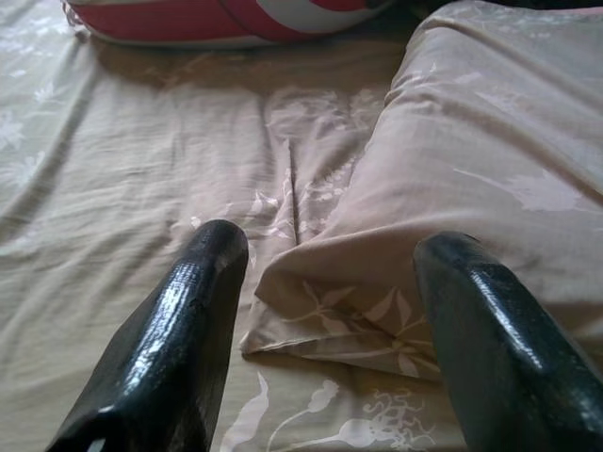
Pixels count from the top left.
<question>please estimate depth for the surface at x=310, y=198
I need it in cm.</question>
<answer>44.6 cm</answer>
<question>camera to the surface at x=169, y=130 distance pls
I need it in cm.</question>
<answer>52.3 cm</answer>
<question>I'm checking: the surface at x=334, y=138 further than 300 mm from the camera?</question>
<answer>Yes</answer>
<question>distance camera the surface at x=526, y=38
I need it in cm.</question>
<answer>50.0 cm</answer>
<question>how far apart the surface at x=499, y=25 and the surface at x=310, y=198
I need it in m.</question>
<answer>0.371 m</answer>
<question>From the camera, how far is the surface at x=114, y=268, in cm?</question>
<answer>37.5 cm</answer>
